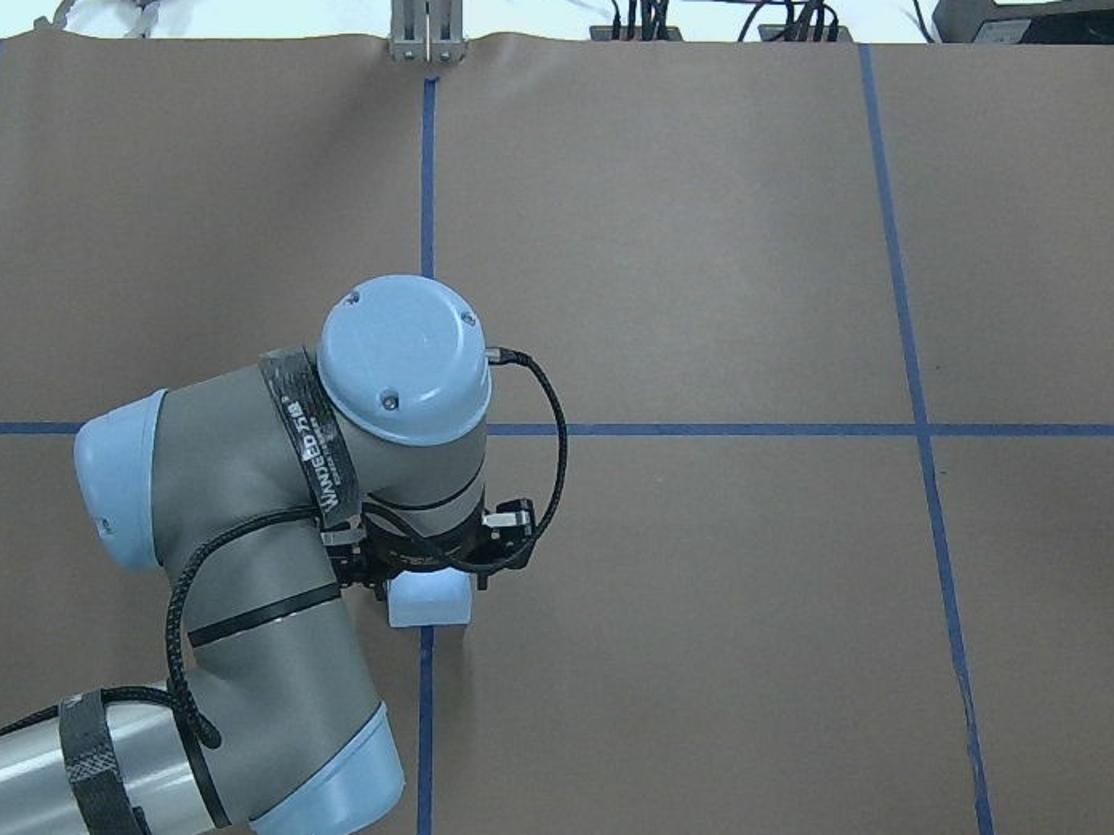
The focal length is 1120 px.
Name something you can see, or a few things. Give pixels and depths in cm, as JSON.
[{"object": "aluminium frame post", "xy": [426, 24], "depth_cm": 99.2}]
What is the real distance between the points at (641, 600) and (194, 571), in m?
0.45
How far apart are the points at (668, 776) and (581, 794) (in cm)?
6.4
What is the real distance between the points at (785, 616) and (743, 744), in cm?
10.6
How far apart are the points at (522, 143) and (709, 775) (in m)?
0.58
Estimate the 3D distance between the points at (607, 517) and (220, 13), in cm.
73.7
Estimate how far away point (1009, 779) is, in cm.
80.2
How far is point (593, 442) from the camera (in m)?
0.90
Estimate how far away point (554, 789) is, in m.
0.80
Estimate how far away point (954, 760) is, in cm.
81.0
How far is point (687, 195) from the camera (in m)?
0.98
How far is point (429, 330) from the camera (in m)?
0.49
